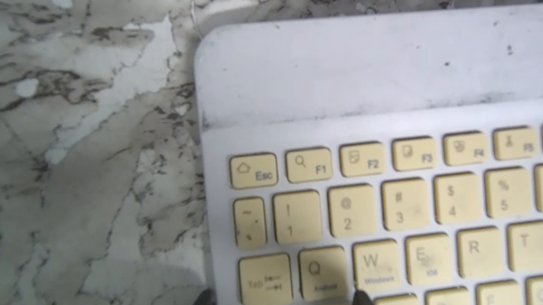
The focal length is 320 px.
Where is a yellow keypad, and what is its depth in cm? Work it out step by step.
Position in the image: (464, 146)
Edges: (443, 151), (487, 146)
Size in the image = √((487 − 443)² + (151 − 146)²) = 44 px
Actual size ≈ 1.5 cm
Depth = focal length × actual size ÷ size in the image = 320 × 1.5 ÷ 44 = 10.9 cm
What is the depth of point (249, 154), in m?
0.095
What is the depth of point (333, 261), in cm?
9.7
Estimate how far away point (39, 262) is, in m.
0.079
